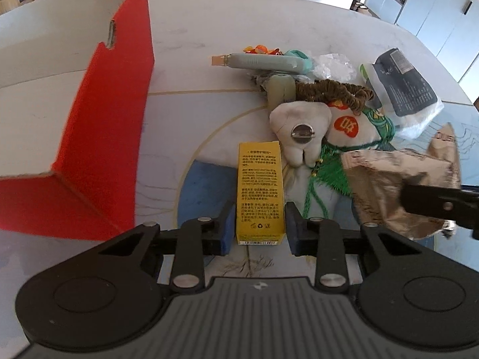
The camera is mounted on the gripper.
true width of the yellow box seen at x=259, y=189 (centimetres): 3.0
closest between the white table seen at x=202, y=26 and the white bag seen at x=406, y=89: white bag
